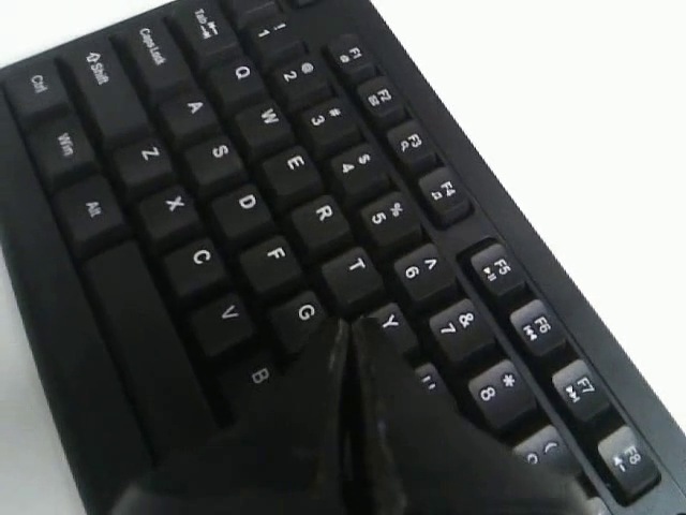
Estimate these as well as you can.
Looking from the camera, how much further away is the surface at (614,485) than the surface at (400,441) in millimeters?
66 millimeters behind.
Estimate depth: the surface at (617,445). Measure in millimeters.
Roughly 135 millimeters.
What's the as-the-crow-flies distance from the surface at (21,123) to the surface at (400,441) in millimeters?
159 millimeters or so.
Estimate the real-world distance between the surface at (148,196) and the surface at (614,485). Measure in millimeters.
About 148 millimeters, straight-line.
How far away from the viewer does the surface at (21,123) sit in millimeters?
Roughly 167 millimeters from the viewpoint.
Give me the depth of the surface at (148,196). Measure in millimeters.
Roughly 158 millimeters.
